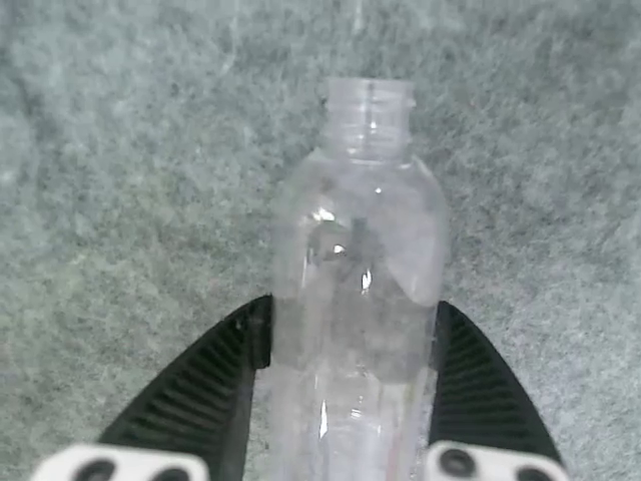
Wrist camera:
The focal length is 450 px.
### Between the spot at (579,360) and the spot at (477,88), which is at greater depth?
The spot at (579,360)

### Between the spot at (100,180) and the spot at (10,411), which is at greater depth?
The spot at (10,411)

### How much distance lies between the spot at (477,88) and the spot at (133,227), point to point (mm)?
100 mm

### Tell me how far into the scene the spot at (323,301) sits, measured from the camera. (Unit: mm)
127 mm

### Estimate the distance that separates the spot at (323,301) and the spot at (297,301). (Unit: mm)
7 mm

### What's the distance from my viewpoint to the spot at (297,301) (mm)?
127 mm

